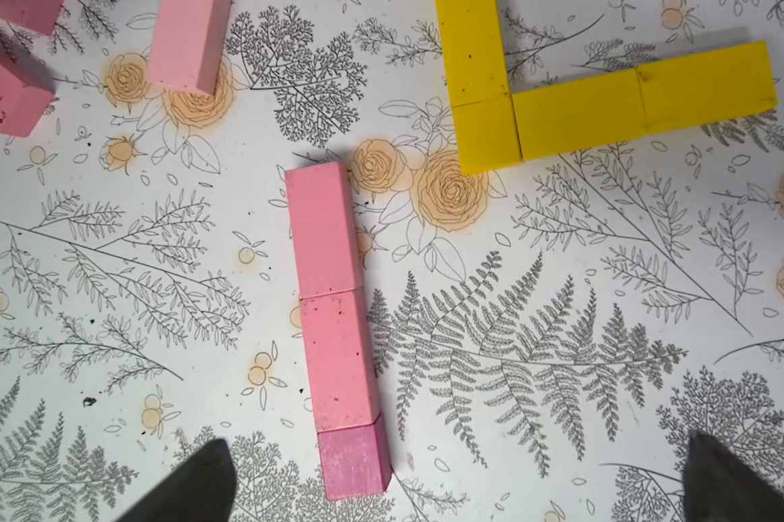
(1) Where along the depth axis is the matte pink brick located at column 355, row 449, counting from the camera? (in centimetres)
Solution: 21.7 centimetres
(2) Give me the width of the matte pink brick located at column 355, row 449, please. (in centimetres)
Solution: 3.2 centimetres
